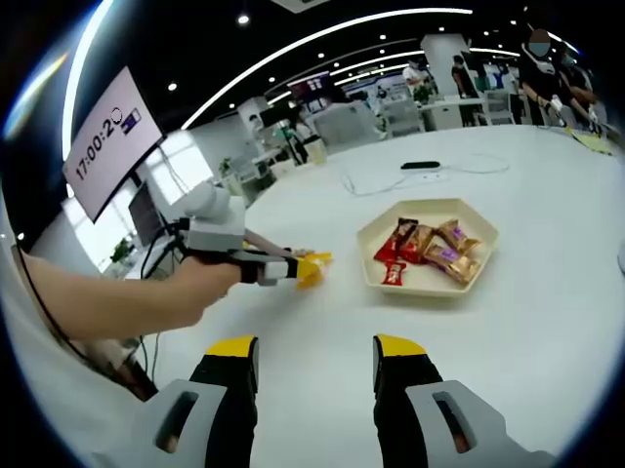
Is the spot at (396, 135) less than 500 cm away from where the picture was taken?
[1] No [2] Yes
[2] Yes
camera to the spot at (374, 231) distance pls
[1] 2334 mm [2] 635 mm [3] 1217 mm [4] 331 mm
[4] 331 mm
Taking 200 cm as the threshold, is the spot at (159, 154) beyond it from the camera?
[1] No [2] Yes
[2] Yes
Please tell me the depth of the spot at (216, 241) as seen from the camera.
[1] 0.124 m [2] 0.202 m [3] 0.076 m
[2] 0.202 m
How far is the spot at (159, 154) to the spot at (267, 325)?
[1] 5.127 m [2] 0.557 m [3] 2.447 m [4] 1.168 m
[1] 5.127 m
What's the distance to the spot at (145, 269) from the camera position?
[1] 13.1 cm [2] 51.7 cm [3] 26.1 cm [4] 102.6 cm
[2] 51.7 cm
